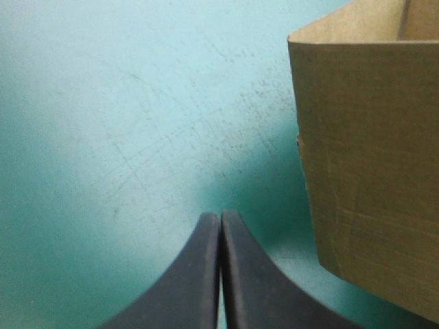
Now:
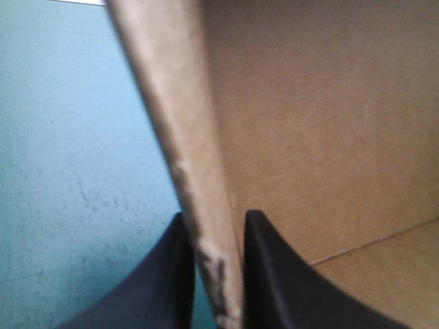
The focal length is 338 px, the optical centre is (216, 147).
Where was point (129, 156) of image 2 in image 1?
[244, 15]
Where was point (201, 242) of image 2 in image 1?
moved
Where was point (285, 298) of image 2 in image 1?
on the gripper
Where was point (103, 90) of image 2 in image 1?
out of view
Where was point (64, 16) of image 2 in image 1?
out of view
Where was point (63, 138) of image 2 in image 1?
[192, 12]
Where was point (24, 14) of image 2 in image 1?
out of view
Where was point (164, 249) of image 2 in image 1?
on the gripper
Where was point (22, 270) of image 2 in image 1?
[213, 107]
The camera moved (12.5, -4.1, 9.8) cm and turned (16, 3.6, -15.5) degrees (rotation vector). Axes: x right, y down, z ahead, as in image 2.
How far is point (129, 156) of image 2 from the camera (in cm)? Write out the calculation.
Same point in image 1: (244, 15)
Lens distortion: small
Corrected for the turn = (244, 15) rotated by (-16, -3.6, 15.5) degrees = (241, 123)
Shift in x = 241 − 129 = 112 px
Pixels from centre = 241 − 216 = 25 px
Depth = (focal length × move right − pixels from centre × move ahead) / shift = (338 × 12.5 − 25 × 9.8) / 112 = (4225 − 245) / 112 = 3980 / 112 = 35.5 cm
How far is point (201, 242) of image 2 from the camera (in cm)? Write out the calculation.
Same point in image 1: it moved, so can't triangulate
Estimated depth ≈ 8.6 cm
